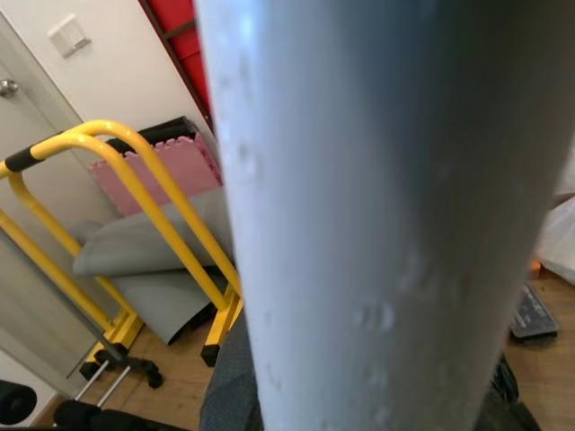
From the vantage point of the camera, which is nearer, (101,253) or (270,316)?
(270,316)

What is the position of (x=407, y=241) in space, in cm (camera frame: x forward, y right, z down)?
(6.0, 2.0, 0.6)

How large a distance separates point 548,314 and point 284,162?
89.8 cm

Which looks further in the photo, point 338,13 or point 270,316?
point 270,316

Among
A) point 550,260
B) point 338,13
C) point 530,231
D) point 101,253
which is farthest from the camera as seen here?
point 101,253

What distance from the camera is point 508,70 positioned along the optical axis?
1.99 inches

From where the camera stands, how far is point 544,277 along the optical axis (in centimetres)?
81.5

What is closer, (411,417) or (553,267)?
(411,417)

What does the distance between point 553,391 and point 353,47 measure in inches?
33.82

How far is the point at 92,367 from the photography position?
42.64 inches

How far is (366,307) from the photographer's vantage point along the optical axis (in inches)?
2.61

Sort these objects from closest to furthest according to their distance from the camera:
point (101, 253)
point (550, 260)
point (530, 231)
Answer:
point (530, 231) → point (550, 260) → point (101, 253)

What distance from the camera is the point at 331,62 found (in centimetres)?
4.1

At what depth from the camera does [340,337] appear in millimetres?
70

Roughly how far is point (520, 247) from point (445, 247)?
0.016 m

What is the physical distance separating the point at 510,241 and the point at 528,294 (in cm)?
88.0

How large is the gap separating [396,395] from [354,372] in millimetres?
11

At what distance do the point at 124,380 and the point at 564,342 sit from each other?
1.104 metres

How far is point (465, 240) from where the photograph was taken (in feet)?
0.202

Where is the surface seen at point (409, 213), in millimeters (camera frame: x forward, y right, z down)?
(58, 20, 1)

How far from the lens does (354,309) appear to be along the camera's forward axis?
67 mm

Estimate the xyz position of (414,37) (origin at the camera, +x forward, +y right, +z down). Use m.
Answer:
(0.048, 0.017, -0.023)

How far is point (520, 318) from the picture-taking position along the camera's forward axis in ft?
2.458
